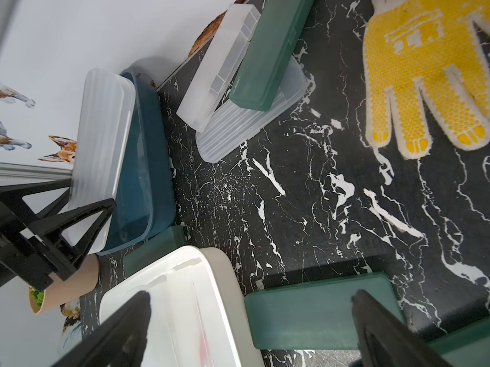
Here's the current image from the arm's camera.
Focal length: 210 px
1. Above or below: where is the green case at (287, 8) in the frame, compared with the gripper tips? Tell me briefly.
In the frame, the green case at (287, 8) is above the gripper tips.
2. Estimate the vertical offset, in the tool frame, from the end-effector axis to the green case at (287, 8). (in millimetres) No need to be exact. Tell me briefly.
Approximately 156 mm up.
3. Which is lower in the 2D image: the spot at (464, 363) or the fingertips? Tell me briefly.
The spot at (464, 363) is lower in the 2D image.
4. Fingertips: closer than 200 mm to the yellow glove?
nope
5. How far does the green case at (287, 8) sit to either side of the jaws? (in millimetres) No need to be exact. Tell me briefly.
That's 46 mm to the right.
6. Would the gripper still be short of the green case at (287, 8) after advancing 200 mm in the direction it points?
yep
